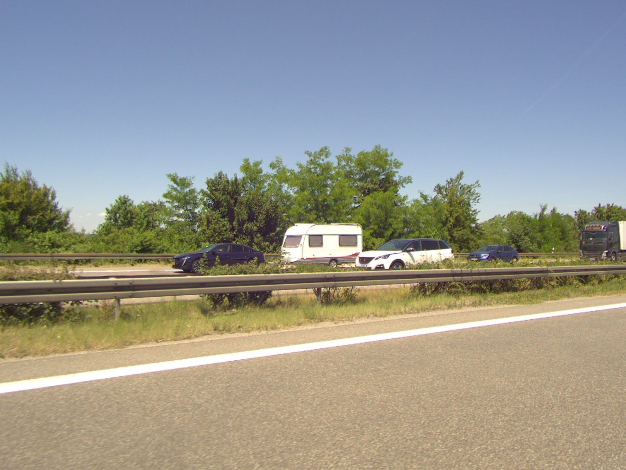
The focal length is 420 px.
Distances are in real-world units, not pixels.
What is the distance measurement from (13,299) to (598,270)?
713 inches

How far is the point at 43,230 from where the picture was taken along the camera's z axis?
24.0 meters

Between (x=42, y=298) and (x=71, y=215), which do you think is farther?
(x=71, y=215)

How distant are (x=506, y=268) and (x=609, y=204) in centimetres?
8235

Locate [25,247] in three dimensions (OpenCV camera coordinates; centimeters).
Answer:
(-1604, 66, 2227)

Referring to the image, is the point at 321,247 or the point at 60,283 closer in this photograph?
the point at 60,283

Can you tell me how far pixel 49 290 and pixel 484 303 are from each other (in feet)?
28.8

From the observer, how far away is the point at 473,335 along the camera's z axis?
6.56 m

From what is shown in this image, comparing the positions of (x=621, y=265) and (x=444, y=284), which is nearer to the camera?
(x=444, y=284)

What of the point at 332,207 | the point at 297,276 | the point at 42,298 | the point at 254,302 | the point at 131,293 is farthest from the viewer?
the point at 332,207

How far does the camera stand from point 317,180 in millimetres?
36948

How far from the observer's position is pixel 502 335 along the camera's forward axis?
670 centimetres

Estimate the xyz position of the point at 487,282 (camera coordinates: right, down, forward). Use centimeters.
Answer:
(492, 128, 1235)

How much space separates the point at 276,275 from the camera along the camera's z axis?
7.99 metres

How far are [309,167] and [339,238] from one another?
16.3 meters

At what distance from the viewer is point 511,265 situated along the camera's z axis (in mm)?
12312

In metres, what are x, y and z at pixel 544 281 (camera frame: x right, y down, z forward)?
(7.04, 1.37, 13.42)

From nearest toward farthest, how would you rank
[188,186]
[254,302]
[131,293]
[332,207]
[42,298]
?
[42,298] → [131,293] → [254,302] → [188,186] → [332,207]

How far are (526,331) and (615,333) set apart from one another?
1.43 m

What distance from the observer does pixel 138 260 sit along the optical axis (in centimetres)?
2444

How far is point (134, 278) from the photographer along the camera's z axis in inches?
253

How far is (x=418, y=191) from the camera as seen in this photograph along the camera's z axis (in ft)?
153

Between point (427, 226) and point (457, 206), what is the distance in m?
7.37
